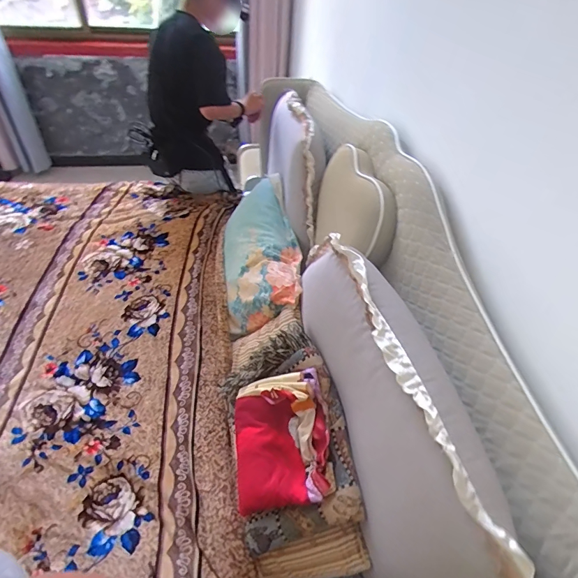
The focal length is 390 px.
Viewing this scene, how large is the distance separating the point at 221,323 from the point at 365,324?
0.642m

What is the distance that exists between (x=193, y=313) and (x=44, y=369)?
45.9 centimetres

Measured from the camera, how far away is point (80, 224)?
169.0 cm

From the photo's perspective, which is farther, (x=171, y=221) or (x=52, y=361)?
(x=171, y=221)

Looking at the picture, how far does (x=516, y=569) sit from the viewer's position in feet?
1.642

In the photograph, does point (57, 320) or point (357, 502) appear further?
point (57, 320)

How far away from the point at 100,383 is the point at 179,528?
1.528 ft

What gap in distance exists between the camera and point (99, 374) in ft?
3.783

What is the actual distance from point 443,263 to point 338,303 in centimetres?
25.4

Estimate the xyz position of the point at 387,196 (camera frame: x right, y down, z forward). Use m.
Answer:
(0.261, -0.246, 1.040)

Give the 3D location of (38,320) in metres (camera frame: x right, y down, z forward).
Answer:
(-0.811, 0.103, 1.263)

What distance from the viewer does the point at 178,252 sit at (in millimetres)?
1585

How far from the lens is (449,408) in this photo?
25.87 inches

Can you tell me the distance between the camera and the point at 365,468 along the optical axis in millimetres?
816

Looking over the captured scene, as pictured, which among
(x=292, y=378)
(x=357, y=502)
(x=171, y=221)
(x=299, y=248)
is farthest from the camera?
(x=171, y=221)

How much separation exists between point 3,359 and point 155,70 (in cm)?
119.1

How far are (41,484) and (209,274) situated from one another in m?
0.800

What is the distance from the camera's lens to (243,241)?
141.0 centimetres

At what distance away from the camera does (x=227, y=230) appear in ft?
5.226

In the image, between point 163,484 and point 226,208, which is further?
point 226,208

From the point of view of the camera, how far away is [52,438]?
1.004 metres

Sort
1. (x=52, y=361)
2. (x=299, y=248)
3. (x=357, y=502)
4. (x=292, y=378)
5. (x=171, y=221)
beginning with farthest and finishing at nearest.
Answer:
(x=171, y=221)
(x=299, y=248)
(x=52, y=361)
(x=292, y=378)
(x=357, y=502)

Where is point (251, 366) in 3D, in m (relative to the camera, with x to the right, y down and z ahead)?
(-0.097, 0.201, 1.019)
